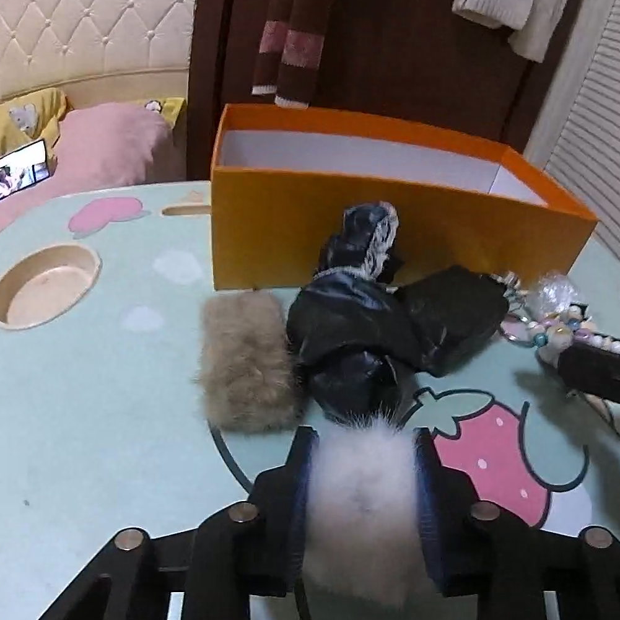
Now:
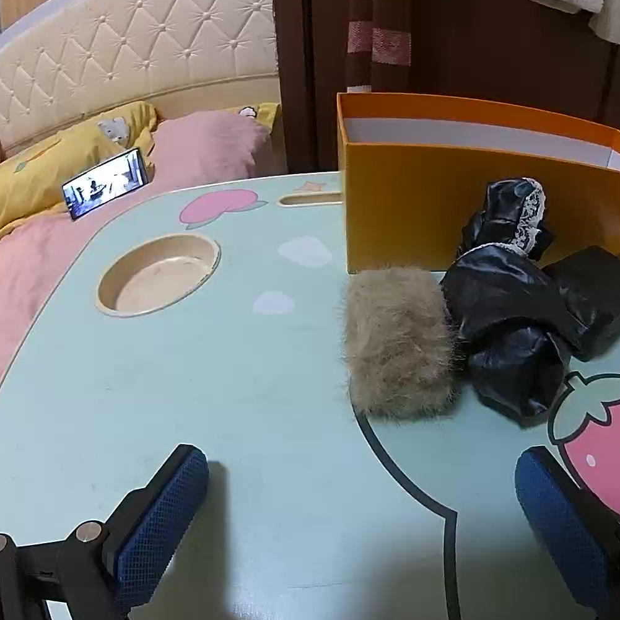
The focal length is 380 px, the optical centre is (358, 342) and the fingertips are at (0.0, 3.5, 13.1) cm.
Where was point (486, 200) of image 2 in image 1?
[342, 224]
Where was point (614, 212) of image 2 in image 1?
[482, 233]
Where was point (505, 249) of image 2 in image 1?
[353, 274]
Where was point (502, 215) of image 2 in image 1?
[353, 240]
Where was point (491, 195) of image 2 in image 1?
[347, 220]
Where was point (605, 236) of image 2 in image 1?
[474, 255]
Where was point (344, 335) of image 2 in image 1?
[196, 356]
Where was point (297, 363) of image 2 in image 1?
[161, 379]
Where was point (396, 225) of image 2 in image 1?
[259, 246]
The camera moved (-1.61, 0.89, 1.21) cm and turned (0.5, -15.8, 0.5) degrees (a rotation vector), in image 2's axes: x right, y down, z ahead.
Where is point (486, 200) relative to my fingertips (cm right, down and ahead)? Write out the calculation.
Same point in image 1: (342, 224)
Lens distortion: too large to triangulate
Depth ≈ 13.9 cm
Right of the camera ≈ 5.2 cm
Down from the camera ≈ -5.7 cm
Offset = (right, down, depth) − fingertips = (5.2, -5.7, 13.9) − (0.0, 3.5, 13.1) = (5.2, -9.2, 0.8) cm
If I closed now, would that point be between the fingertips? no
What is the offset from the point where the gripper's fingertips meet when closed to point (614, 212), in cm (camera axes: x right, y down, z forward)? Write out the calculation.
Same point in image 1: (482, 233)
Lens distortion: too large to triangulate
Depth ≈ 15.9 cm
Right of the camera ≈ 13.5 cm
Down from the camera ≈ -6.9 cm
Offset = (right, down, depth) − fingertips = (13.5, -6.9, 15.9) − (0.0, 3.5, 13.1) = (13.5, -10.4, 2.8) cm
If I closed now, would that point be between the fingertips? no
